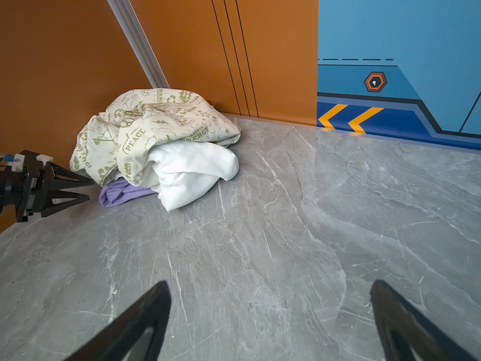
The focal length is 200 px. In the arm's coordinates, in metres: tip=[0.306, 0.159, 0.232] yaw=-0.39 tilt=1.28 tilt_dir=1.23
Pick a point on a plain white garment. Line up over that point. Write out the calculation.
Plain white garment: pixel (190, 166)
Going straight down, the gripper lands at: (296, 358)
Offset right in the picture ≈ -0.184 m
Offset up in the picture ≈ 0.278 m
Picture right, in the arm's axes = (cos(yaw), sin(yaw)) = (cos(-0.39), sin(-0.39)) = (0.925, -0.380)
Picture up, in the arm's axes = (-sin(yaw), cos(yaw)) = (0.380, 0.925)
Move = offset right * picture right + offset up * picture up = -0.184 * (0.925, -0.380) + 0.278 * (0.380, 0.925) = (-0.065, 0.327) m
Goal = tip + move = (0.306, 0.159) + (-0.065, 0.327) = (0.241, 0.486) m
Distance to move = sqrt((-0.065)^2 + 0.327^2) = 0.333 m
Lined up before moving (within 0.02 m)? 0.333 >= 0.02, so no
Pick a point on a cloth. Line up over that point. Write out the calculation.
Cloth: pixel (151, 117)
Going straight down, the gripper lands at: (296, 358)
Offset right in the picture ≈ -0.257 m
Offset up in the picture ≈ 0.354 m
Picture right, in the arm's axes = (cos(yaw), sin(yaw)) = (cos(-0.39), sin(-0.39)) = (0.925, -0.380)
Picture up, in the arm's axes = (-sin(yaw), cos(yaw)) = (0.380, 0.925)
Move = offset right * picture right + offset up * picture up = -0.257 * (0.925, -0.380) + 0.354 * (0.380, 0.925) = (-0.103, 0.425) m
Goal = tip + move = (0.306, 0.159) + (-0.103, 0.425) = (0.203, 0.584) m
Distance to move = sqrt((-0.103)^2 + 0.425^2) = 0.437 m
Lined up before moving (within 0.02 m)? 0.437 >= 0.02, so no
